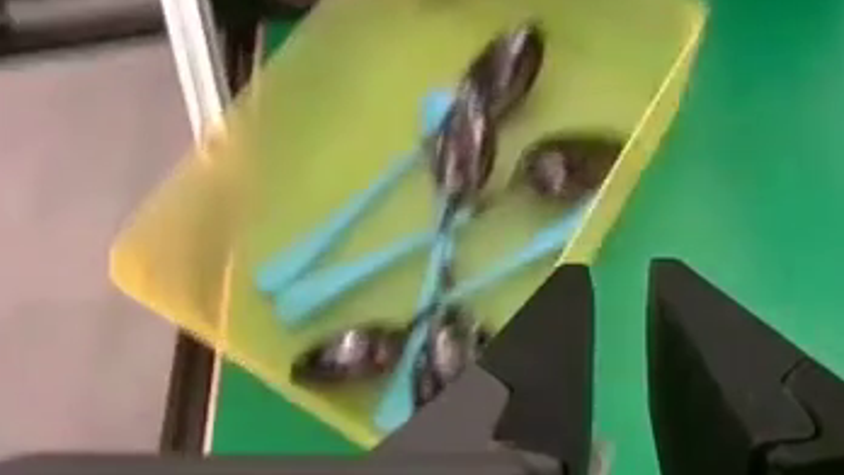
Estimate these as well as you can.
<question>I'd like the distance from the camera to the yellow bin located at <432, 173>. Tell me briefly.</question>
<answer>It's about 0.416m away.</answer>
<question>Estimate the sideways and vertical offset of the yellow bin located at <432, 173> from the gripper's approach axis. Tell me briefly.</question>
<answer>Move the gripper 0.062m left and 0.096m down.</answer>
